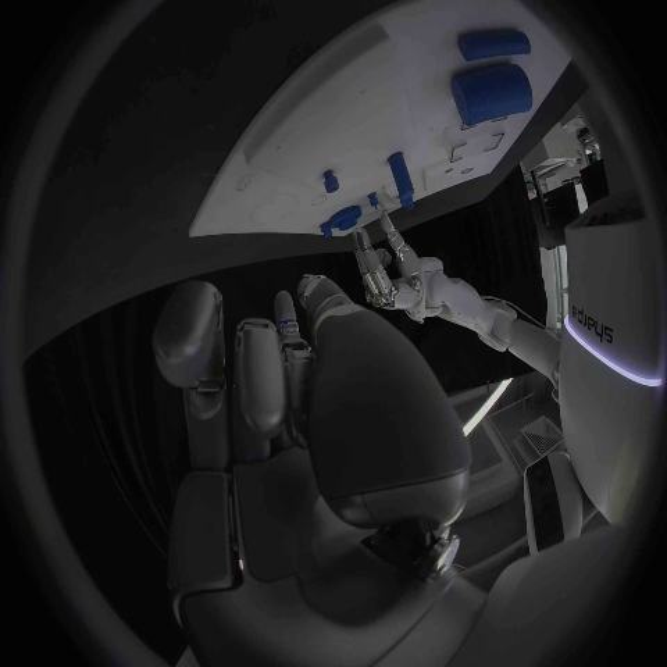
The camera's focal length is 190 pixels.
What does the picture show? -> A wide-angle, dim view from a robot's hand, with a robotic arm reaching toward blue objects on a white surface.
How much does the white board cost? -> The photo doesn't show the board's price, so I can't tell.
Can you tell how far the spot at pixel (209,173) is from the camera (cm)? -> 11 centimetres
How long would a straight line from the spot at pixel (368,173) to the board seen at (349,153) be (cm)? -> 5 centimetres
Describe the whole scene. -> A dark, round fisheye view shows large grey robot fingers in the foreground and a white surface with several blue pieces on it at the top. Another robotic hand reaches toward the blue pieces from a pale robot body on the right, which has lettering and a glowing strip. Dark curtains hang in the background.
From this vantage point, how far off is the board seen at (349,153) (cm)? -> 13 centimetres
